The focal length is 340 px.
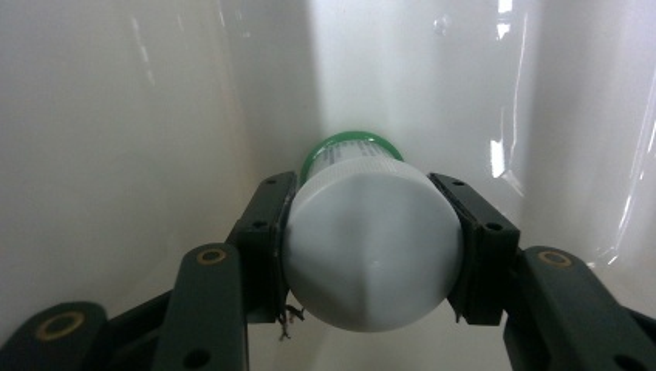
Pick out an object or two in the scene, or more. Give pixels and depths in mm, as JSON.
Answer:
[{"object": "white cylindrical container", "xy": [372, 255], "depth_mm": 79}]

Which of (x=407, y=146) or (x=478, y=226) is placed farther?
(x=407, y=146)

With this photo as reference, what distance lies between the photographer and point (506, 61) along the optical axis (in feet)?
0.384

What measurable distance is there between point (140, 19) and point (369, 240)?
0.109 metres

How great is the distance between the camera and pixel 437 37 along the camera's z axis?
0.115 m

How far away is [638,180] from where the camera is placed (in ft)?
0.435

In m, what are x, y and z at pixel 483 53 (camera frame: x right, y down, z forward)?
(0.054, -0.046, 0.116)

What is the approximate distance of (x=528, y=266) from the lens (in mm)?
69

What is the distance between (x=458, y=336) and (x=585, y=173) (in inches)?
3.80

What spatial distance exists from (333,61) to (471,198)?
2.65 inches

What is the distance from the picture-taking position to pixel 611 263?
5.86 inches

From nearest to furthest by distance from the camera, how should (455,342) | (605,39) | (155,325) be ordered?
(155,325) < (605,39) < (455,342)

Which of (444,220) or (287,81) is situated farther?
(287,81)

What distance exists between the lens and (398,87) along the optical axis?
122 mm

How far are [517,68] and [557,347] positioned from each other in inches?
3.84

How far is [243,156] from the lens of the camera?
0.443 ft

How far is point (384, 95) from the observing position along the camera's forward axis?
0.123 meters

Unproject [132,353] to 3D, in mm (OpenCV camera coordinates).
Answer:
(-36, 31, 62)
